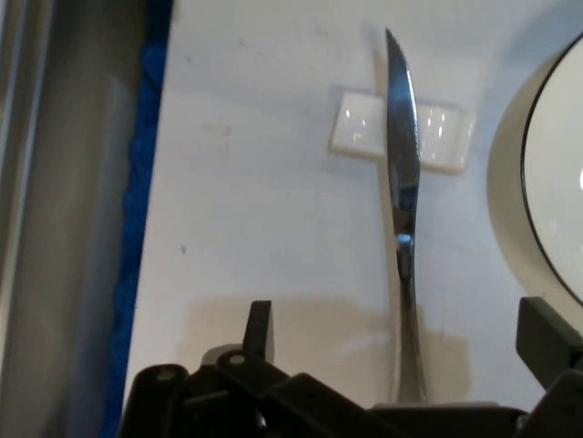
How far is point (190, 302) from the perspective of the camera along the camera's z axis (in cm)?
32.7

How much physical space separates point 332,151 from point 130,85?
40.1 cm

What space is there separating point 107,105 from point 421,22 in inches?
15.33

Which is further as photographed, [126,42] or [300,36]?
[126,42]

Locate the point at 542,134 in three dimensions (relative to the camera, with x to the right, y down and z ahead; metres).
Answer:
(0.124, -0.041, 0.275)

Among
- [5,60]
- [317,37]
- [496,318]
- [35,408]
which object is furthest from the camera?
[35,408]

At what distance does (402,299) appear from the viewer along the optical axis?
30.4 centimetres

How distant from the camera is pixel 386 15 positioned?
314 mm

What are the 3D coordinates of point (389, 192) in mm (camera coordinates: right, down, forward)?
(54, -15, 308)

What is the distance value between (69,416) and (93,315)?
123 mm

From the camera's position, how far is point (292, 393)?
107 millimetres

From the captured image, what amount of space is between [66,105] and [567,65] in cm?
42.9

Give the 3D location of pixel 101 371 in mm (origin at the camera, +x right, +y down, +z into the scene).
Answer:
(-243, 196, 708)

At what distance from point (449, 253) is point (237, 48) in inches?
6.73

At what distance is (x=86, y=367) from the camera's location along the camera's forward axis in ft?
2.23

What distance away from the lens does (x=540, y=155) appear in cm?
27.5

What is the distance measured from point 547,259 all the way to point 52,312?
0.50 metres

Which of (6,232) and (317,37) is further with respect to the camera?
(6,232)

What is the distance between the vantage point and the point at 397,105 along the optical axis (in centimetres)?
29.6

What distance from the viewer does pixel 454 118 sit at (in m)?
0.29

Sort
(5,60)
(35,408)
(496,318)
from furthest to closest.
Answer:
1. (35,408)
2. (5,60)
3. (496,318)

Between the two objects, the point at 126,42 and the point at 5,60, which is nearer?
the point at 5,60

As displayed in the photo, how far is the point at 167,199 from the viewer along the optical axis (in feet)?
1.09
